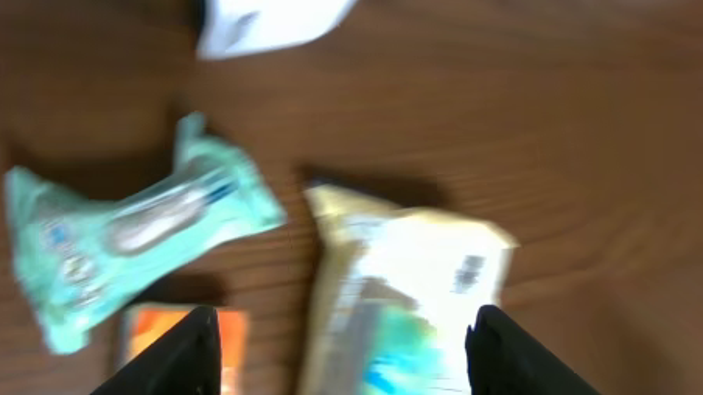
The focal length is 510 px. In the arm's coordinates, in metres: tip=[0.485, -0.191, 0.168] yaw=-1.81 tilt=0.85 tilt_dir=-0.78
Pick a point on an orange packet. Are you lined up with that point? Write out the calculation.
Orange packet: at (153, 318)
Going straight down, the gripper lands at: (151, 298)
Gap right in the image ~ -0.003 m
Gap up in the image ~ -0.007 m
Image right, in the arm's axes = (cos(yaw), sin(yaw)) = (cos(-1.81), sin(-1.81)) = (-0.237, -0.972)
Image up, in the arm's axes = (-sin(yaw), cos(yaw)) = (0.972, -0.237)
Move = gap right * image right + gap up * image up = -0.003 * (-0.237, -0.972) + (-0.007) * (0.972, -0.237) = (-0.006, 0.005) m
Target = tip + move = (0.485, -0.191) + (-0.006, 0.005) = (0.479, -0.186) m
Distance to move = sqrt((-0.006)**2 + 0.005**2) = 0.008 m
Lined up (within 0.02 m)? 0.008 < 0.02, so yes
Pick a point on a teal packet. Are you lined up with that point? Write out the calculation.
Teal packet: at (97, 248)
Going straight down, the gripper lands at: (151, 298)
Gap right in the image ~ -0.030 m
Gap up in the image ~ 0.022 m
Image right, in the arm's axes = (cos(yaw), sin(yaw)) = (cos(-1.81), sin(-1.81)) = (-0.237, -0.972)
Image up, in the arm's axes = (-sin(yaw), cos(yaw)) = (0.972, -0.237)
Move = gap right * image right + gap up * image up = -0.030 * (-0.237, -0.972) + 0.022 * (0.972, -0.237) = (0.028, 0.024) m
Target = tip + move = (0.485, -0.191) + (0.028, 0.024) = (0.513, -0.167) m
Distance to move = sqrt(0.028**2 + 0.024**2) = 0.037 m
Lined up (within 0.02 m)? 0.037 >= 0.02, so no
